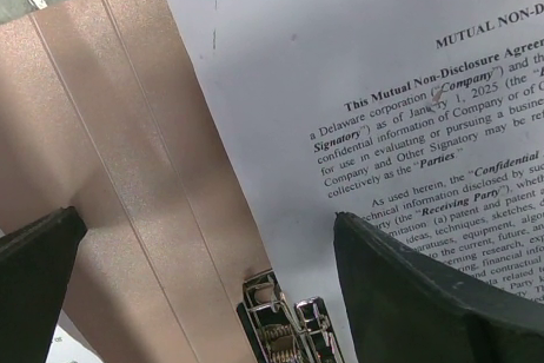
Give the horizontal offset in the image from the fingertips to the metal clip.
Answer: 0.035 m right
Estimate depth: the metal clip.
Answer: 0.168 m
